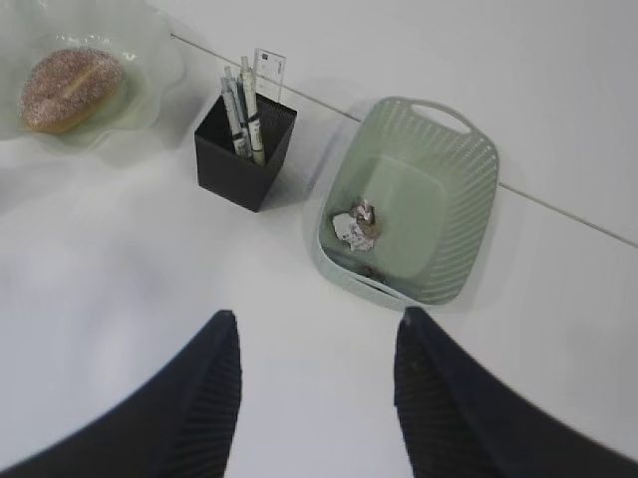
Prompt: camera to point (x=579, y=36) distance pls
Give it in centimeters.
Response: approx. 72 centimeters

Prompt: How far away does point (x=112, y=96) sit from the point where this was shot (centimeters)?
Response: approx. 54 centimeters

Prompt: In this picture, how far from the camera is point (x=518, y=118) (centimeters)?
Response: approx. 64 centimeters

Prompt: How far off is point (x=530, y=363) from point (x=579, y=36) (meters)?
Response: approx. 0.49 meters

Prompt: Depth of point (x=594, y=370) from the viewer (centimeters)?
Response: approx. 53 centimeters

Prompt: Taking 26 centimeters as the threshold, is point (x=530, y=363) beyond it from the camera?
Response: yes

